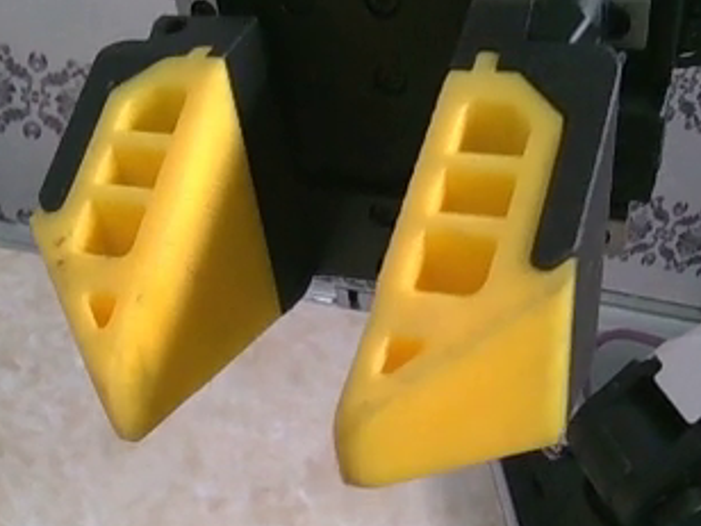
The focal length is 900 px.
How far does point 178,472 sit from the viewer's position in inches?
20.72

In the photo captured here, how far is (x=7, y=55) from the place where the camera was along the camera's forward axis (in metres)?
0.657

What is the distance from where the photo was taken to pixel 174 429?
552 millimetres

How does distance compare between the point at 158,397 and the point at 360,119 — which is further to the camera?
the point at 360,119

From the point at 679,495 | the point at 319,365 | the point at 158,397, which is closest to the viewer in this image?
the point at 158,397

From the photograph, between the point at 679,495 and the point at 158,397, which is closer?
the point at 158,397

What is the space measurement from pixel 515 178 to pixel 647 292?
2.497 feet

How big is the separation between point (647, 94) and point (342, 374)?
0.486m

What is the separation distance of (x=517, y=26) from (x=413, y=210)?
3.7 centimetres

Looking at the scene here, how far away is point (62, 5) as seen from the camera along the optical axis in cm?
64.1

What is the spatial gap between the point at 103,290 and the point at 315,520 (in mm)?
421

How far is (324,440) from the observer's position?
583 millimetres

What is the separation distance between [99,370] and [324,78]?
7.5 centimetres

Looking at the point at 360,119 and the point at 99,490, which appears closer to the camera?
the point at 360,119

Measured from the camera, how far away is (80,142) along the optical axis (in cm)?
15.2

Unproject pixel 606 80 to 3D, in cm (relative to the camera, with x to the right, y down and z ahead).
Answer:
(3.7, -2.6, 13.3)

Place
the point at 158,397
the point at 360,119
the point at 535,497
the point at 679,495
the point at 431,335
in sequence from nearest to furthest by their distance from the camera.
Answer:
the point at 431,335
the point at 158,397
the point at 360,119
the point at 679,495
the point at 535,497

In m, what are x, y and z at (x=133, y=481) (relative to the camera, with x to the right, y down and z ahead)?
(-0.127, 0.127, 0.510)

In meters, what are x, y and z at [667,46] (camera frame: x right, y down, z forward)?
(0.056, -0.038, 0.163)

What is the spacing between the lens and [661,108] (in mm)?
170

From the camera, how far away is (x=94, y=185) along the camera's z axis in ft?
0.478

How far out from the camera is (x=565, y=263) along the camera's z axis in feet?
0.388

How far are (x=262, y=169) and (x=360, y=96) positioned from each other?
23 millimetres
